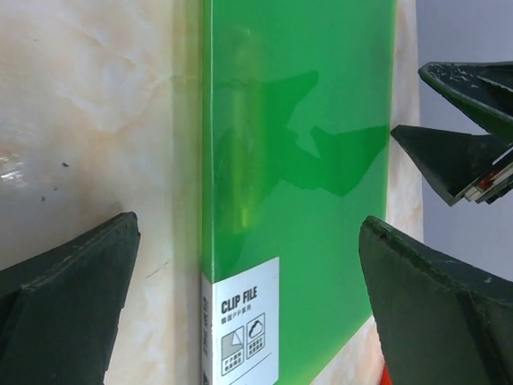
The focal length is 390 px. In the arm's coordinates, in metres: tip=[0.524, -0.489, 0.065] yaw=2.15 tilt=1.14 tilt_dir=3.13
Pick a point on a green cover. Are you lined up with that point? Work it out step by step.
Green cover: at (299, 18)
Spot straight below the gripper: (180, 218)
Gap right in the image: about 0.086 m
Gap up in the image: about 0.113 m
Image right, in the arm's axes = (cos(yaw), sin(yaw)) = (cos(2.15), sin(2.15)) = (-0.547, 0.837)
Image up, in the arm's axes = (-sin(yaw), cos(yaw)) = (-0.837, -0.547)
Move = gap right * image right + gap up * image up = 0.086 * (-0.547, 0.837) + 0.113 * (-0.837, -0.547) = (-0.142, 0.010) m
New position = tip + move = (0.524, -0.489) + (-0.142, 0.010) = (0.382, -0.479) m
Distance to move = sqrt((-0.142)^2 + 0.010^2) = 0.142 m
Lined up (within 0.02 m)? 0.142 >= 0.02, so no
